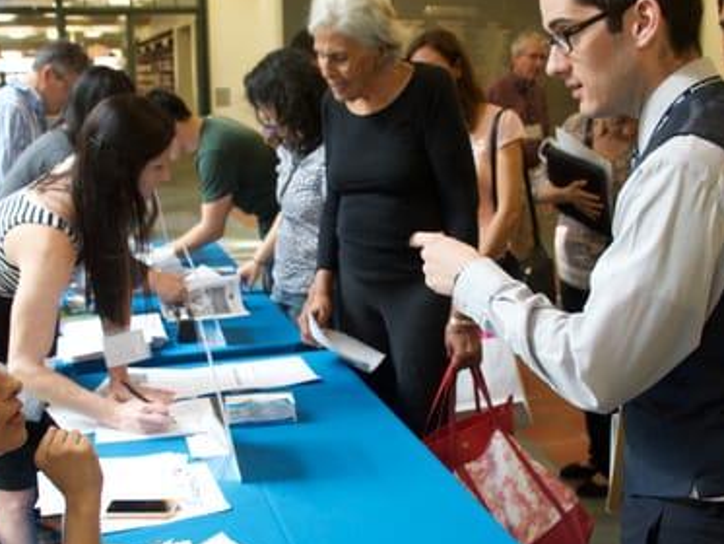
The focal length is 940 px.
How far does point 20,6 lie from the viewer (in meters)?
6.81

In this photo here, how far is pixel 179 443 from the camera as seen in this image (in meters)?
1.81

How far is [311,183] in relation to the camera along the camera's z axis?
2.73 m

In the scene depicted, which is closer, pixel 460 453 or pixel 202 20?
pixel 460 453

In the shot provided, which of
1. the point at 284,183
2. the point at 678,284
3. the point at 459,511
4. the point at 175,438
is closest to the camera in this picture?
the point at 678,284

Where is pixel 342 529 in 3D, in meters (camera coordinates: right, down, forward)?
(-0.03, 0.40, 1.45)

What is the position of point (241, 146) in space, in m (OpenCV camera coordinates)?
(-0.44, -0.45, 3.43)

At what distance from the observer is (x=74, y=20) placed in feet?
22.6

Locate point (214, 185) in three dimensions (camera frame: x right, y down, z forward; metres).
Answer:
(-0.54, -0.31, 3.42)

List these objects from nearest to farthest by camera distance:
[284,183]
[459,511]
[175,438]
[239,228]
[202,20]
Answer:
[459,511] → [175,438] → [284,183] → [239,228] → [202,20]

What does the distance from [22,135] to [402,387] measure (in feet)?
7.64

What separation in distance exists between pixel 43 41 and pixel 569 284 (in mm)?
5219

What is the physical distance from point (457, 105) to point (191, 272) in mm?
1178

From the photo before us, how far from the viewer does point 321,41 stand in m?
2.17

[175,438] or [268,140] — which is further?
[268,140]

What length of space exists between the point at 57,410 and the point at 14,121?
229 centimetres

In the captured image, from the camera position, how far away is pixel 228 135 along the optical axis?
342 cm

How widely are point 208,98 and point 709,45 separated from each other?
384 centimetres

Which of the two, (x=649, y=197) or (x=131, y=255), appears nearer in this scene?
(x=649, y=197)

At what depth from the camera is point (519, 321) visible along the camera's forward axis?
111 centimetres

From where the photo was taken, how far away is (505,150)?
2.95 metres

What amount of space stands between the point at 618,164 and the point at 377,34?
111 centimetres

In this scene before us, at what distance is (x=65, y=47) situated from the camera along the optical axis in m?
4.10
